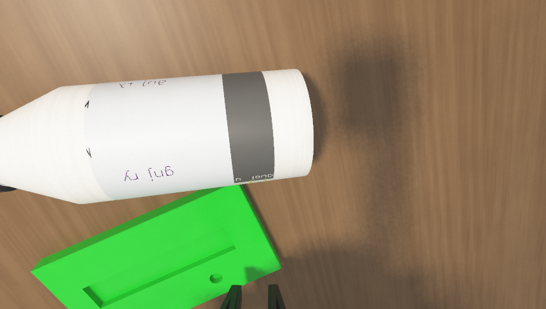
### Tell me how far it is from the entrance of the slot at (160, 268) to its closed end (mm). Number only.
4

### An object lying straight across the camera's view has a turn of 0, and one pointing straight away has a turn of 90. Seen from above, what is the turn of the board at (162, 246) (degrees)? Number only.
22

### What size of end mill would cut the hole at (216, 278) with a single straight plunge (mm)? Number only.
7

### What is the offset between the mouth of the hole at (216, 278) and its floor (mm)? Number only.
4

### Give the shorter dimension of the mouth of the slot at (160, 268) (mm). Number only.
17

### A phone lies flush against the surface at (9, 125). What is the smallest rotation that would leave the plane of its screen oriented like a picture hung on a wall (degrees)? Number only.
38

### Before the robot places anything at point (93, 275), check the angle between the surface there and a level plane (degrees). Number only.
0

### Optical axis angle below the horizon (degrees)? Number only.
67

